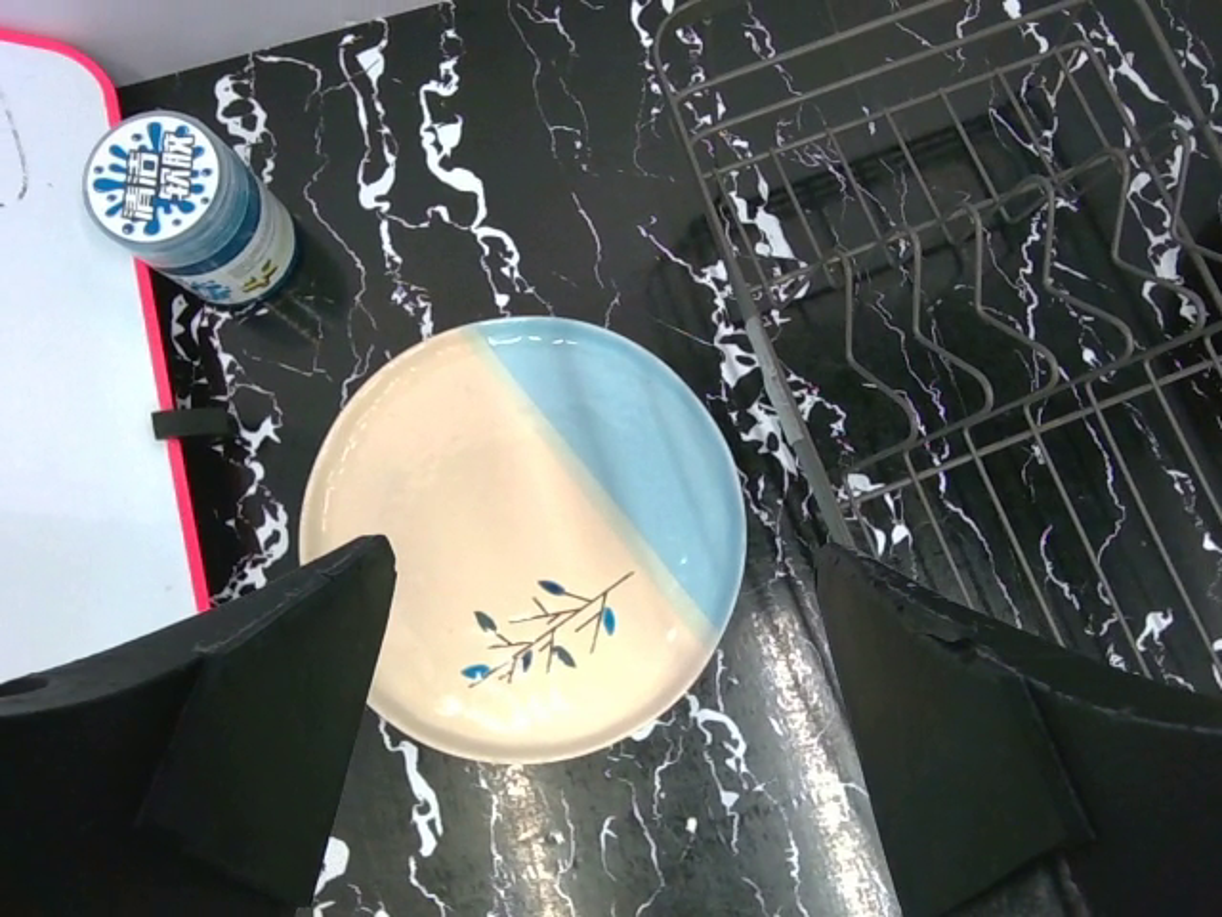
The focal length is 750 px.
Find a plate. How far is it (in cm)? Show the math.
Pixel: (545, 476)
Opposite edges: (435, 336), (625, 737)
Span in the image = √((625 − 435)² + (737 − 336)²) = 444 px
Physical span ≈ 20.9 cm
Distance from the camera = focal length × physical span / span in the image = 750 × 20.9 / 444 = 35.3 cm
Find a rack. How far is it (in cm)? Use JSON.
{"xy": [961, 195], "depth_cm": 37.9}
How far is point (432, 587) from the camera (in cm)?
35.0
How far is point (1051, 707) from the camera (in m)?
0.072
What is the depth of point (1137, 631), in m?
0.345
